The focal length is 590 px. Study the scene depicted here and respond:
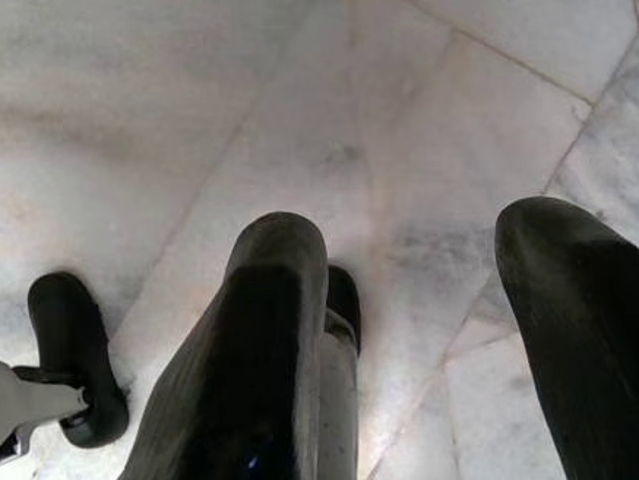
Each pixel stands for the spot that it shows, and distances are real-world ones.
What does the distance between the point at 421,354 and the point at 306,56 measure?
34.4 cm

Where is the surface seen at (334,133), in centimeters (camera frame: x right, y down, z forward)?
(1.6, -11.5, 62.8)

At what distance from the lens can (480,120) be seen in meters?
0.613

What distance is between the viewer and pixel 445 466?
637mm

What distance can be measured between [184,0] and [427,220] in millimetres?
358

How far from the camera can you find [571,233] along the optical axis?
82 millimetres

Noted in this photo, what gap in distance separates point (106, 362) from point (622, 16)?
0.668m

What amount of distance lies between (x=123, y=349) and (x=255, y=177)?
239 millimetres

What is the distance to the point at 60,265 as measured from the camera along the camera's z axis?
669 mm

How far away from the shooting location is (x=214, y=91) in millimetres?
639

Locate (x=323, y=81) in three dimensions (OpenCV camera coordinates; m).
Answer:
(0.005, -0.172, 0.626)

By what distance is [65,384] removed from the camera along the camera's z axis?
0.598 metres

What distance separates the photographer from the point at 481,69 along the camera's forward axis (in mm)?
610

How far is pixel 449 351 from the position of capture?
0.628 meters

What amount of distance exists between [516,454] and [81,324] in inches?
19.02

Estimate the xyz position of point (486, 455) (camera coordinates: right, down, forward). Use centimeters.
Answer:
(17.8, 22.8, 63.1)

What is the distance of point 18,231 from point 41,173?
7.1cm

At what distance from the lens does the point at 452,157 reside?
617 millimetres
